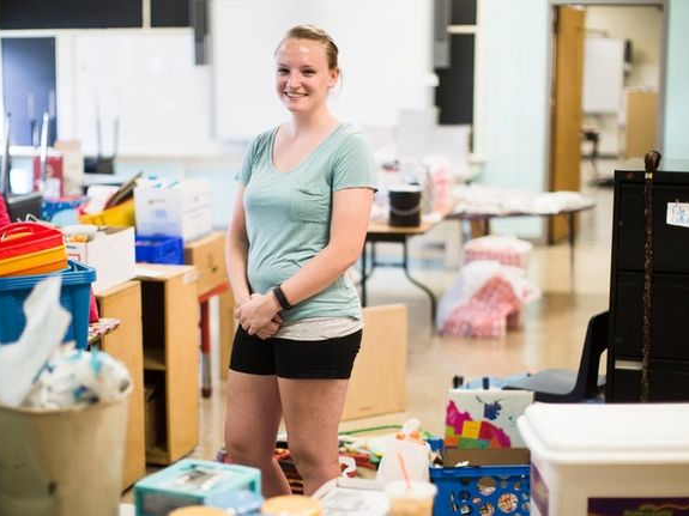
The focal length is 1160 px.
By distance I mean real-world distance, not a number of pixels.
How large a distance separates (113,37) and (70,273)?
691cm

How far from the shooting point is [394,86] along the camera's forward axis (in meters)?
9.12

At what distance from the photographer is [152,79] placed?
960 centimetres

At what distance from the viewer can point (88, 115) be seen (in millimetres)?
9728

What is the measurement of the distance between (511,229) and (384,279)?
187 centimetres

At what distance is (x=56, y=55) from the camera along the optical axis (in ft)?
31.6

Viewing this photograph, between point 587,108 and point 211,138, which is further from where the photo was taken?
point 587,108

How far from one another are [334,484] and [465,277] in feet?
15.0

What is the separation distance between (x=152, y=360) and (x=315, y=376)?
1757 millimetres

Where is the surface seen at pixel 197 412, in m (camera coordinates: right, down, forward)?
(-0.58, 0.61, 4.54)

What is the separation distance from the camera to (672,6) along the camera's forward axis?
897 centimetres

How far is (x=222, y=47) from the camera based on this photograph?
30.7 feet

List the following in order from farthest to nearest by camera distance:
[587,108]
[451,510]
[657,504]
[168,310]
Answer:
[587,108]
[168,310]
[451,510]
[657,504]

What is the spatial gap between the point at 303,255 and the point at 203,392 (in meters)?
2.72

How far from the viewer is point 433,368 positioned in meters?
5.90

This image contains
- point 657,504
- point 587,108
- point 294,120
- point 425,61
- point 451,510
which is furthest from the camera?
point 587,108

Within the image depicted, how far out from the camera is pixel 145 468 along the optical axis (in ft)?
13.9

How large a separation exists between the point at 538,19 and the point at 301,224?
23.3 feet

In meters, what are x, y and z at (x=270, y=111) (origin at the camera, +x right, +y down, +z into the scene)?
(-0.60, -1.19, 9.38)

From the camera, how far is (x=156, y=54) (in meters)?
9.54

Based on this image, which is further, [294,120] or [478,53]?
[478,53]

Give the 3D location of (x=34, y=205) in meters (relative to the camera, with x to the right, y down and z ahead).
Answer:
(-1.27, -0.22, 4.68)

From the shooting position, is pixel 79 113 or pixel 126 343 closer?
pixel 126 343
